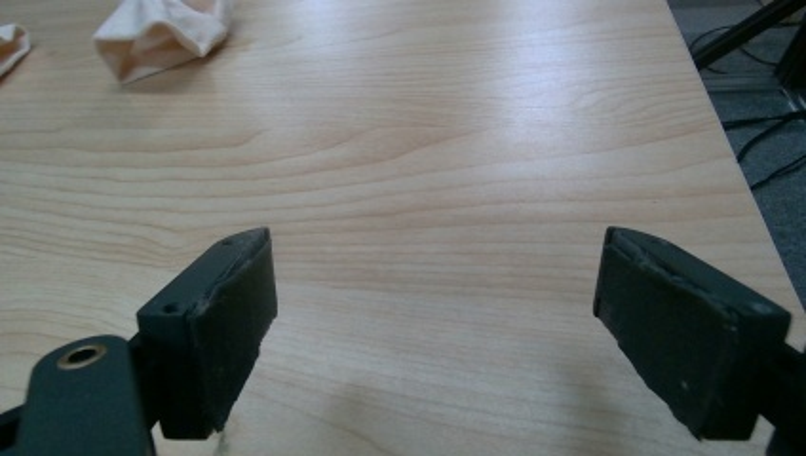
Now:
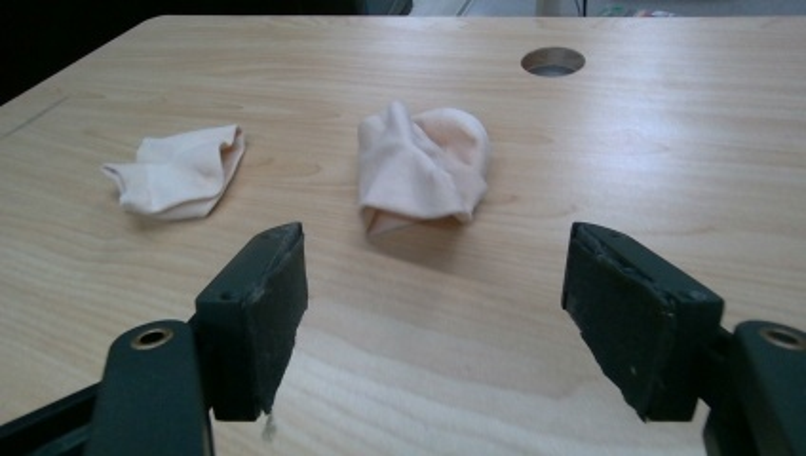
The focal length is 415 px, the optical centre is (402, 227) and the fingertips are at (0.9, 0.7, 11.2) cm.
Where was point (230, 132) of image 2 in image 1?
[8, 30]
